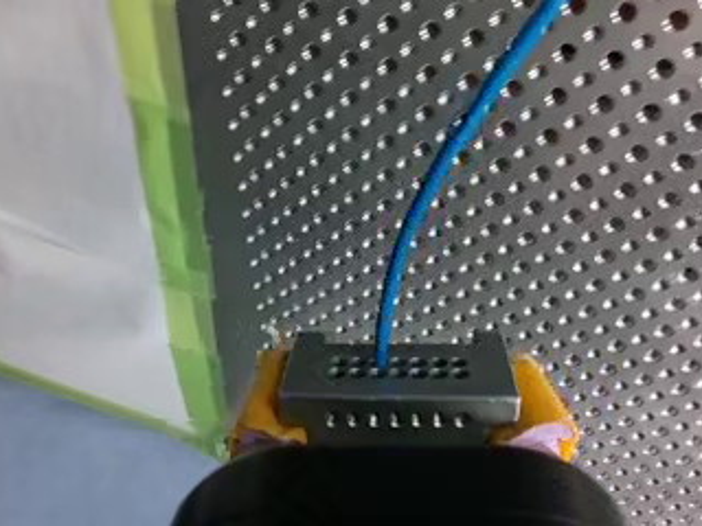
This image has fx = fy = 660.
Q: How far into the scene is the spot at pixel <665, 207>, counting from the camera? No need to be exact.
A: ~31cm
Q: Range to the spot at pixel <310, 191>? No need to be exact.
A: ~39cm
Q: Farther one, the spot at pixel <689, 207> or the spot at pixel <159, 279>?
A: The spot at pixel <159, 279>
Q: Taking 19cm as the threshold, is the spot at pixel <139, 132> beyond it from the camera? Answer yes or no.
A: Yes
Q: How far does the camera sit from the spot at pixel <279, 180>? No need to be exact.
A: ~39cm
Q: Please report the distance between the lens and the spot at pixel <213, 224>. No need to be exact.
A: ~43cm
